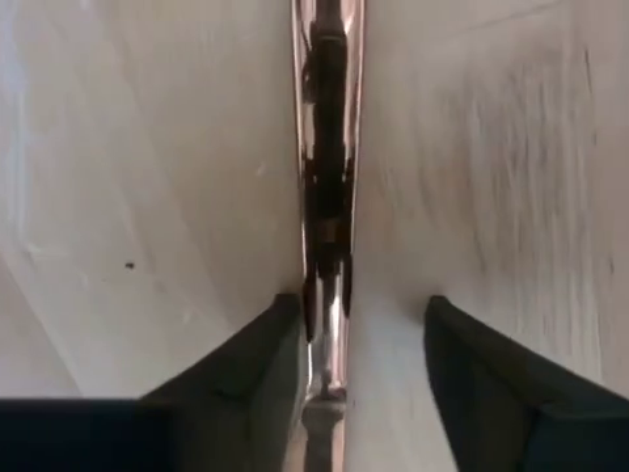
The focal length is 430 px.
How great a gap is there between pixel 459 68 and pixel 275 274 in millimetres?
62

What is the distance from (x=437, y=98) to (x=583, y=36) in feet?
0.106

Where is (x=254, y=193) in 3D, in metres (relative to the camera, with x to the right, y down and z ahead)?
(-0.014, -0.010, 0.098)

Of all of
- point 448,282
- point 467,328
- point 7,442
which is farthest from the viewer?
point 448,282

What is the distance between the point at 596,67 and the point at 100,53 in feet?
0.343

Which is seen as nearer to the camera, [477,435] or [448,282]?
[477,435]

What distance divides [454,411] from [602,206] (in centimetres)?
6.0

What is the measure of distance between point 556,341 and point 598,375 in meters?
0.018

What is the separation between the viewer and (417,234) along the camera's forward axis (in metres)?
0.101

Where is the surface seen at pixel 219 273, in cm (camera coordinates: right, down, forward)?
(-2.3, 0.9, 10.4)

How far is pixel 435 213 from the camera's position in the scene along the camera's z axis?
9.9cm

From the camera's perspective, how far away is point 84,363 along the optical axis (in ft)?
0.370

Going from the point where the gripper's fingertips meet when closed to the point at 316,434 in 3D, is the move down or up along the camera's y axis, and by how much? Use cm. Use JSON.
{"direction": "down", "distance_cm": 3.5}

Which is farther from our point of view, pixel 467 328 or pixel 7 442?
pixel 467 328

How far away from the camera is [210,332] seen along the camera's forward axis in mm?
110

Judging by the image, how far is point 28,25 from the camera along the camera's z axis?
0.086 metres

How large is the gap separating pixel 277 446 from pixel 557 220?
0.081m

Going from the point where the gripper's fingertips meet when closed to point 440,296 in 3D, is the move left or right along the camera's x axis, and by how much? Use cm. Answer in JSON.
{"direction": "right", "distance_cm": 1.8}

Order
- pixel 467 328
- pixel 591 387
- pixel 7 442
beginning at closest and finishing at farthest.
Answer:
pixel 7 442, pixel 591 387, pixel 467 328

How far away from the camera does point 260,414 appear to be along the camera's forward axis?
0.209 feet

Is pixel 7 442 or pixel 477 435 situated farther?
pixel 477 435

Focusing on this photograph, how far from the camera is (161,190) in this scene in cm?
9.7

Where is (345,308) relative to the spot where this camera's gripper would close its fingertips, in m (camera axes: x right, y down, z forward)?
(-0.005, -0.001, -0.004)

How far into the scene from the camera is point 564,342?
0.111m

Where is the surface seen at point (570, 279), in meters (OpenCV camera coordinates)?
(0.064, 0.011, 0.105)

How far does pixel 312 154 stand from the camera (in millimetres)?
94

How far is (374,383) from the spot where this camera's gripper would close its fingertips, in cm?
2.2
